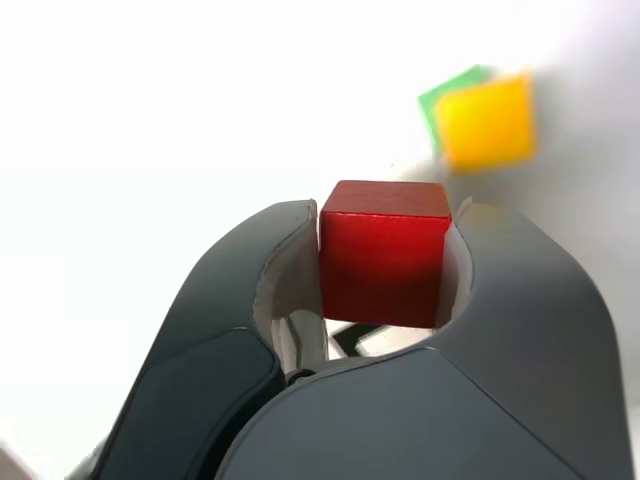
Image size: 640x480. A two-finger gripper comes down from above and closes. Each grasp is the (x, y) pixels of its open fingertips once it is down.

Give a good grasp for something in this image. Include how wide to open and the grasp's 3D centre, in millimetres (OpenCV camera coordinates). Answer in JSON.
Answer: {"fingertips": [[420, 137], [537, 111]], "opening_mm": 64, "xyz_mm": [93, -67, 226]}

